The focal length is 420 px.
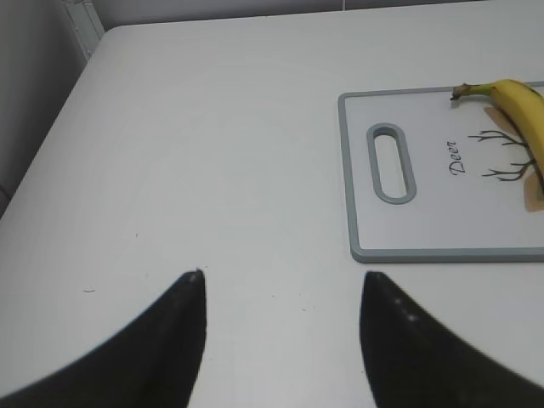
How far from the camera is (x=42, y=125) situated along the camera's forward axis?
57.7 cm

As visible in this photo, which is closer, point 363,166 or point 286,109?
point 363,166

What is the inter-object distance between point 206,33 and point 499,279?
52.4 cm

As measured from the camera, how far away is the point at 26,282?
0.397 m

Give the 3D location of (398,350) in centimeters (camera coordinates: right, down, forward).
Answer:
(2.6, 3.3, 8.8)

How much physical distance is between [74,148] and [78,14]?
26.6 cm

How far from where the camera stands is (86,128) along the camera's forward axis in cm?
53.3

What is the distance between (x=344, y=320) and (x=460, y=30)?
0.448m

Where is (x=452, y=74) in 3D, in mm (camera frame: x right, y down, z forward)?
(220, -144, 518)

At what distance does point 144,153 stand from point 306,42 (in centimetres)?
28.5

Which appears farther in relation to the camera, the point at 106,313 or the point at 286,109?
the point at 286,109

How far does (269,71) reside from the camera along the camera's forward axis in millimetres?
567

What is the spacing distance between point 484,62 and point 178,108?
1.280 feet

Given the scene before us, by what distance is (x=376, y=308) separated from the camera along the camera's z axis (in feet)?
0.336

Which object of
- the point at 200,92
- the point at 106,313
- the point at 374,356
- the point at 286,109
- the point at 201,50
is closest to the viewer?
the point at 374,356

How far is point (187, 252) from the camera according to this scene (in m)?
0.397

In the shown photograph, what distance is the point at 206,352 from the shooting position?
0.336 meters

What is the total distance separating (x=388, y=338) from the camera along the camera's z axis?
9.4 centimetres

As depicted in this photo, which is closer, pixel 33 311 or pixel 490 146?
pixel 33 311

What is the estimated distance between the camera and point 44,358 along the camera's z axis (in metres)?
0.348

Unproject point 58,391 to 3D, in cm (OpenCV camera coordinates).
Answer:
(-3.3, 3.1, 6.5)

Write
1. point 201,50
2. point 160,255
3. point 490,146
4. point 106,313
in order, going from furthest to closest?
point 201,50, point 490,146, point 160,255, point 106,313

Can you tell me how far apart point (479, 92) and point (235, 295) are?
1.135 ft
